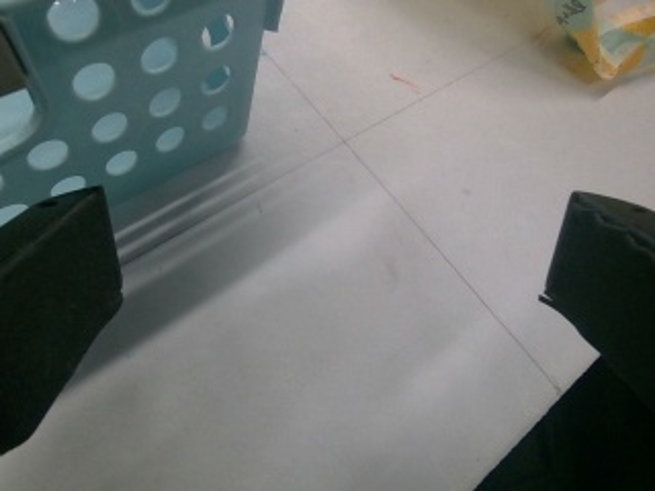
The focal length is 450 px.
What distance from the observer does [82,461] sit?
0.349ft

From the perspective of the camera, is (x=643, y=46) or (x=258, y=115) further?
(x=643, y=46)

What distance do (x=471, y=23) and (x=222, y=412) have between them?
0.642 ft

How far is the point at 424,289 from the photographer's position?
0.477 ft

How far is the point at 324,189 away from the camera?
15.4 centimetres

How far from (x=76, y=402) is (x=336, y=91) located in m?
0.137

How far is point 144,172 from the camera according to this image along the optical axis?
129 millimetres

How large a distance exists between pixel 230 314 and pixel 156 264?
27 mm

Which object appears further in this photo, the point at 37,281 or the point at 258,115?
the point at 258,115

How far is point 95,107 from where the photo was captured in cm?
9.3

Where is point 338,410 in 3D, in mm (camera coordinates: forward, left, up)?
(125, -3, -46)

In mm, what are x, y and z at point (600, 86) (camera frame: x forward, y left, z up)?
(206, -123, 72)

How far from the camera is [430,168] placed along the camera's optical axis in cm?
16.7

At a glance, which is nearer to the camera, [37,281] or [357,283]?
[37,281]

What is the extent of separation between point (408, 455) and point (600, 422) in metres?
0.062

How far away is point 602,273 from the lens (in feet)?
0.247

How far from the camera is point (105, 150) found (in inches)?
4.25

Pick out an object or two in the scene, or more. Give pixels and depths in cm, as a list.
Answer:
- bag (637, 35): 19.9 cm
